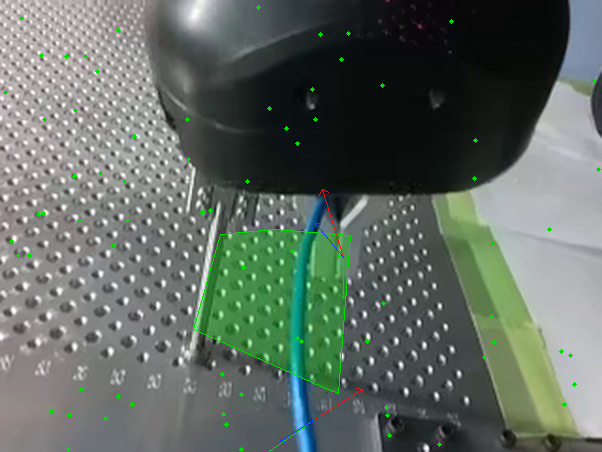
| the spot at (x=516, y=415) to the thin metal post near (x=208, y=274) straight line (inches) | 8.5 |
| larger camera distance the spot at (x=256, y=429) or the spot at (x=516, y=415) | spot at (x=516, y=415) |
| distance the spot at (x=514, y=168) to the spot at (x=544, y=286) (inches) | 8.0 |
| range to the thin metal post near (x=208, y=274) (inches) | 11.7 |
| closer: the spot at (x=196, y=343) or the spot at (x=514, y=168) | spot at (x=196, y=343) |
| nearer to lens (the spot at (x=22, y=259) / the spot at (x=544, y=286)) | spot at (x=22, y=259) |
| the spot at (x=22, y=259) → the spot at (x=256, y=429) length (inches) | 7.4 |
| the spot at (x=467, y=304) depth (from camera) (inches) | 17.0 |
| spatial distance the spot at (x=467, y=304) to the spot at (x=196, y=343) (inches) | 8.3 |
